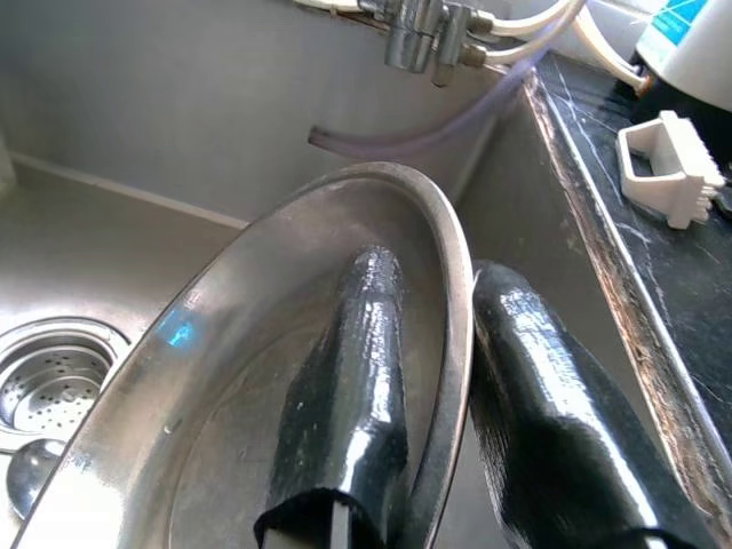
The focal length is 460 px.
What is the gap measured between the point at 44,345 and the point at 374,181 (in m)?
0.321

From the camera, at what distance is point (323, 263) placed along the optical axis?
0.614 ft

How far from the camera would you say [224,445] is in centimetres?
17.4

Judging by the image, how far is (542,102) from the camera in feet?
0.941

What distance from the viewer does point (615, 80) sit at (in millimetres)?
342

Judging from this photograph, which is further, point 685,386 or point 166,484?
point 166,484

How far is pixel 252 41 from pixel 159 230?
19.9 cm

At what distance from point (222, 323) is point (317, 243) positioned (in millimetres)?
61

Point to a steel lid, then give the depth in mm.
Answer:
(229, 388), 193 mm

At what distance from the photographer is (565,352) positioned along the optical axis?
64 millimetres

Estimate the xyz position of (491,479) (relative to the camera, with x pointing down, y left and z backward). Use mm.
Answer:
(33, -20, -70)

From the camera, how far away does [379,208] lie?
0.154 meters

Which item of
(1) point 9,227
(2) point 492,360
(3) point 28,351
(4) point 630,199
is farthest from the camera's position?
(1) point 9,227

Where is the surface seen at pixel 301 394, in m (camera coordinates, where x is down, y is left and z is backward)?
(0.018, 0.009, -0.065)

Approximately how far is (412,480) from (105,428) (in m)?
0.177

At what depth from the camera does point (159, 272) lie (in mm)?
409

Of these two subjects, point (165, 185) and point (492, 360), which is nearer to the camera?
point (492, 360)

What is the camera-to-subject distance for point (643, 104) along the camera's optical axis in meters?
0.295
